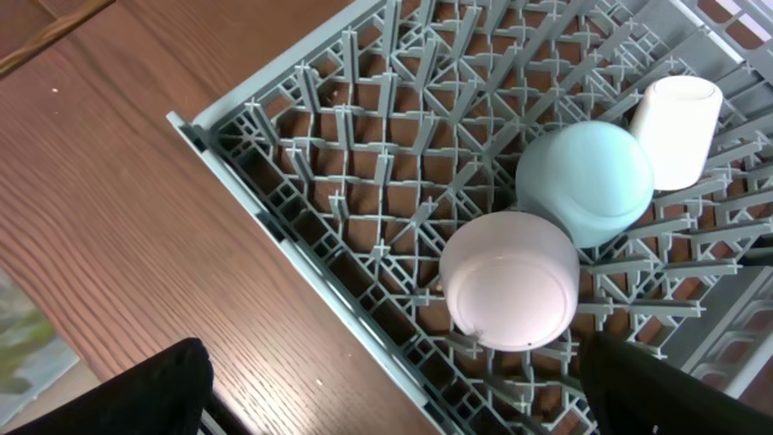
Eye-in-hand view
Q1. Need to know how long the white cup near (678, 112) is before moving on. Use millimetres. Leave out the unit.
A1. 102

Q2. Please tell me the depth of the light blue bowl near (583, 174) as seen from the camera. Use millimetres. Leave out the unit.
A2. 330

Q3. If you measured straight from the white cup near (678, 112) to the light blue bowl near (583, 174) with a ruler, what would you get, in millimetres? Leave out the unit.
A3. 103

